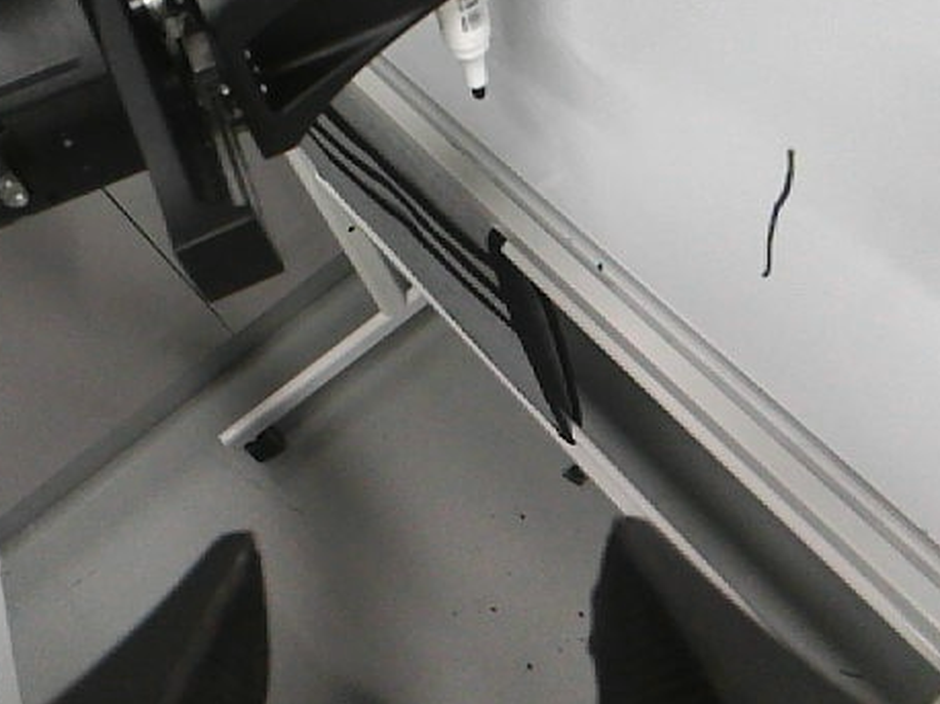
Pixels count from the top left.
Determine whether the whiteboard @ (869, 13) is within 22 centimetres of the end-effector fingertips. Yes
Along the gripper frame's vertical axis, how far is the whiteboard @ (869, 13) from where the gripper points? 5.9 centimetres up
